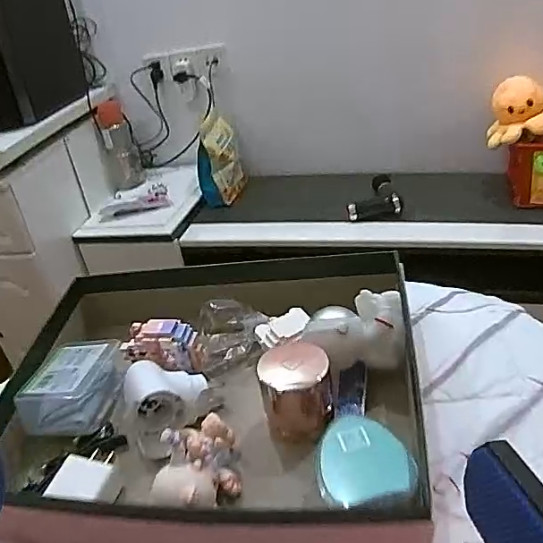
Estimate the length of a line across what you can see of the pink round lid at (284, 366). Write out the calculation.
Physical size ≈ 4.4 cm
Edges: (257, 369), (328, 362)
Size in the image = √((328 - 257)² + (369 - 362)²) = 71 px
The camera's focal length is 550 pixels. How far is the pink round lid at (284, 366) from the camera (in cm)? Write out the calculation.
Distance from the camera = focal length × physical size / size in the image = 550 × 4.4 / 71 = 34.1 cm
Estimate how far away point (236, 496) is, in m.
0.319
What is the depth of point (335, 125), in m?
1.413
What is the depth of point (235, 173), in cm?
147.4
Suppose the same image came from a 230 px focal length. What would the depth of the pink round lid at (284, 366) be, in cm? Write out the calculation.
Distance from the camera = focal length × physical size / size in the image = 230 × 4.4 / 71 = 14.3 cm
